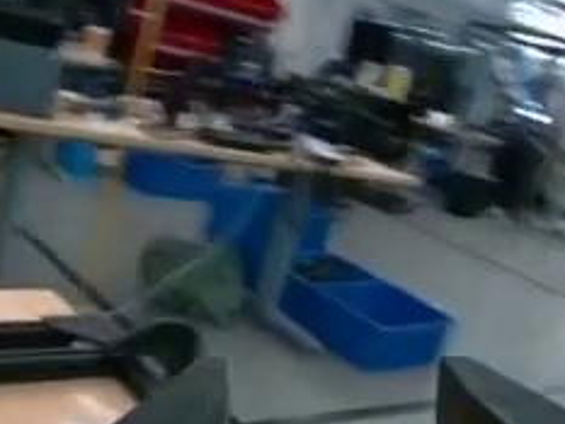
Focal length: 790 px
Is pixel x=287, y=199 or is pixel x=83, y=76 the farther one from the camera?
pixel x=287, y=199
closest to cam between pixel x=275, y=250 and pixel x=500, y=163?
pixel x=275, y=250
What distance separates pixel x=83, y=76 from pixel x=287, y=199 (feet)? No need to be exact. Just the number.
3
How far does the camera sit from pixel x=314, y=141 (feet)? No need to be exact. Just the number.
10
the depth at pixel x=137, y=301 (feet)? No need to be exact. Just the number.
10
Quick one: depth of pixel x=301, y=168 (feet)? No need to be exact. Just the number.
9
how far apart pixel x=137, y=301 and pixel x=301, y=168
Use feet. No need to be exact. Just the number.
3
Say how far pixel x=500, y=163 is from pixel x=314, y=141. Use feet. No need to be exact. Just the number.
9
